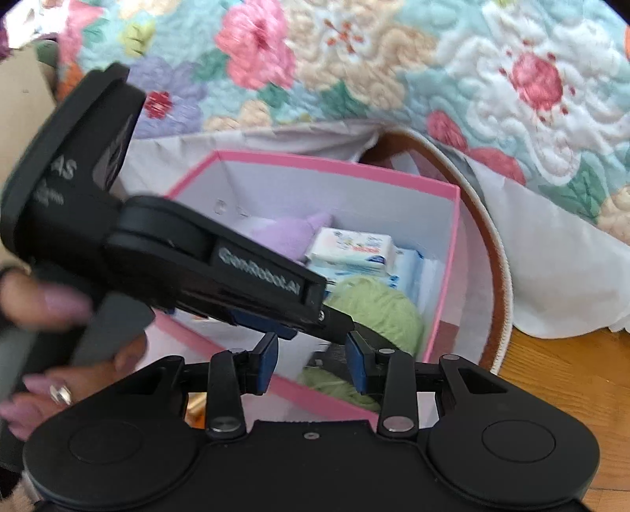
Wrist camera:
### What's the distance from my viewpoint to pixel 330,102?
27.3 centimeters

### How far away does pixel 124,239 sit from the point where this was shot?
7.4 centimeters

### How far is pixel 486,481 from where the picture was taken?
3.6 centimeters

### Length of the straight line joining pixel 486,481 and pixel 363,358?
6.8 centimeters

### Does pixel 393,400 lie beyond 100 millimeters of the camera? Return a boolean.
False

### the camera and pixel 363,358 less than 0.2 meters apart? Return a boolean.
True

